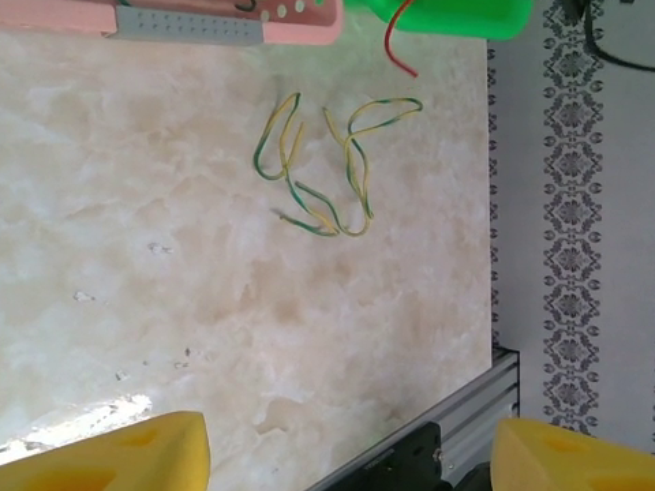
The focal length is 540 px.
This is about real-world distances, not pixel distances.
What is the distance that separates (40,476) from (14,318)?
0.238 m

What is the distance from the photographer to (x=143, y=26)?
0.230m

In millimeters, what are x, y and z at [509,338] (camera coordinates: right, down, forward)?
(253, 129, 734)

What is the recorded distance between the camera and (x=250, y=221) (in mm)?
383

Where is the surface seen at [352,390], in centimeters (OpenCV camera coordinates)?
(2.3, 12.9, 47.5)

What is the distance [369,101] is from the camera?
470 millimetres

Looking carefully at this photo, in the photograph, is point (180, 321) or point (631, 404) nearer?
point (180, 321)

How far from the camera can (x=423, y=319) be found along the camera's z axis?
552 mm

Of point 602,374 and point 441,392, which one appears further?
point 602,374

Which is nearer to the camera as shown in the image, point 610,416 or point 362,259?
point 362,259

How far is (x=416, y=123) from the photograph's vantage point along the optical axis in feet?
1.723

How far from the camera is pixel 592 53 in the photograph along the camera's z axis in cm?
60.6

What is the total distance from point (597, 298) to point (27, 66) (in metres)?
0.631

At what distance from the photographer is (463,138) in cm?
59.2

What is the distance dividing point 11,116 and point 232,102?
0.450 ft

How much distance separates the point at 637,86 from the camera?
588 mm

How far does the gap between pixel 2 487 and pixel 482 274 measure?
0.619 metres

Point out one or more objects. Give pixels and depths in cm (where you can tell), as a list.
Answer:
- pink basket (70, 7): 20.8 cm
- yellow-green cables (350, 164)
- table (96, 255): 30.5 cm
